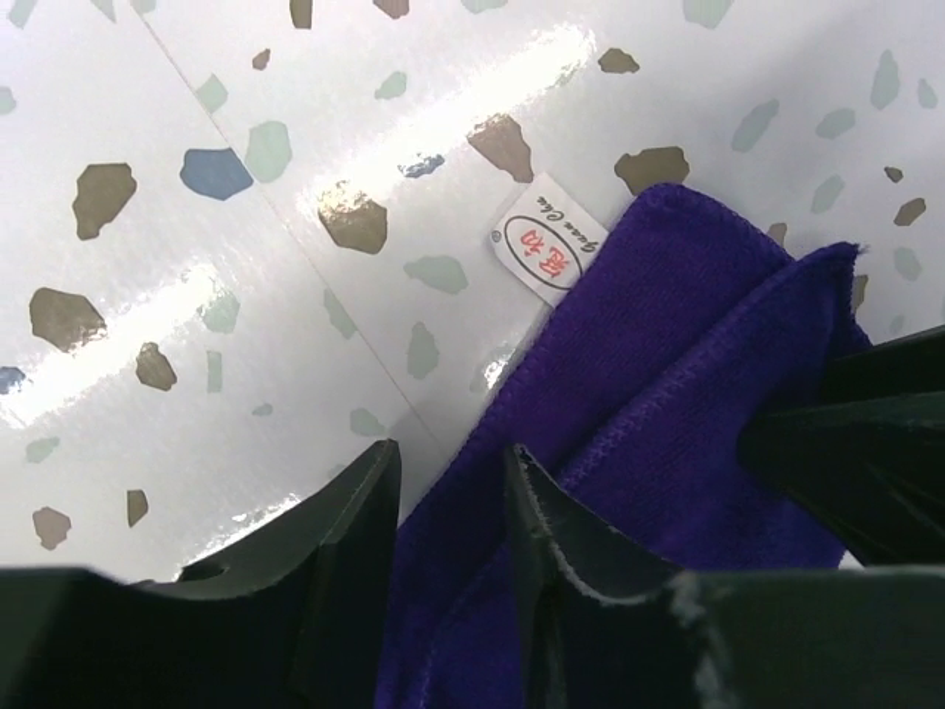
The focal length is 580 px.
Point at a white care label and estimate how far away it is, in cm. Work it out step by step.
Pixel: (547, 240)
Endpoints: (511, 208), (584, 271)
Span in the image = √((584 - 511)² + (271 - 208)²) = 96 px
True span ≈ 2.5 cm
Distance from the camera = focal length · true span / span in the image = 580 · 2.5 / 96 = 15.1 cm
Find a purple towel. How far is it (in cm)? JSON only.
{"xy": [694, 325], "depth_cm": 14.7}
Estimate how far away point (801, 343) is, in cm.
14.7
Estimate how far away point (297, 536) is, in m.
0.09
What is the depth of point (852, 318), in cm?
15.2
